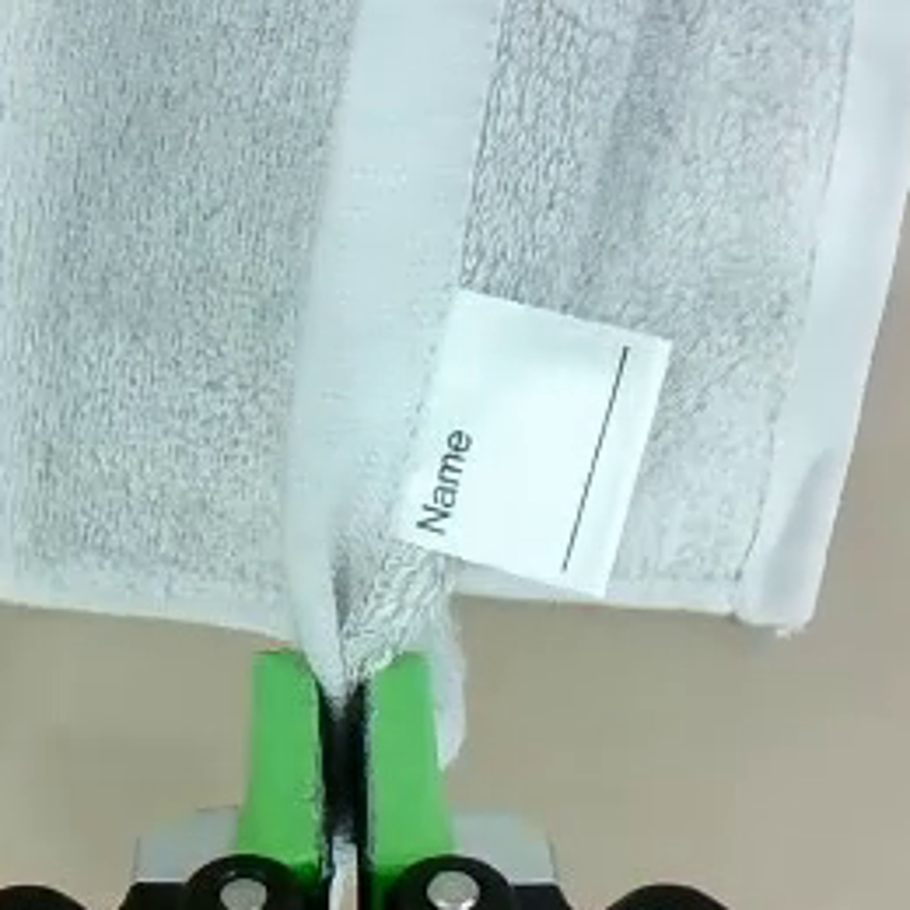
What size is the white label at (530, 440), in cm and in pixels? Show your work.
Actual span: about 4.9 cm
Endpoints: (496, 570), (564, 316)
Apparent span = sqrt((564 - 496)^2 + (570 - 316)^2) = 263 px
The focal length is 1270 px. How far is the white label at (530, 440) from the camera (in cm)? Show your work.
Distance from the camera = focal length * actual span / apparent span = 1270 * 4.9 / 263 = 23.7 cm
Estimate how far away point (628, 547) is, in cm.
23.9
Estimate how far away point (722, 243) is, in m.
0.223
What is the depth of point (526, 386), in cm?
22.6
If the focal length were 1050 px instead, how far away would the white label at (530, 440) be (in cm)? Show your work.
Distance from the camera = focal length * actual span / apparent span = 1050 * 4.9 / 263 = 19.6 cm
